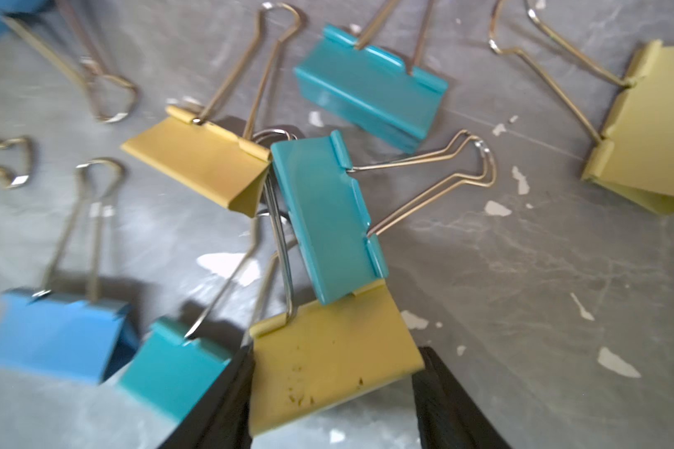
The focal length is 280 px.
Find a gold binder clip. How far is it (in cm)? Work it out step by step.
Pixel: (211, 160)
Edges: (185, 185), (287, 4)
Size in the image = sqrt((287 - 185)^2 + (185 - 4)^2) = 208 px
True size: about 8.2 cm
Depth = focal length * true size / size in the image = 280 * 8.2 / 208 = 11.0 cm
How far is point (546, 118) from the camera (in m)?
0.110
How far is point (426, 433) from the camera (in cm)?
8.3
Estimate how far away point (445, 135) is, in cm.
11.3
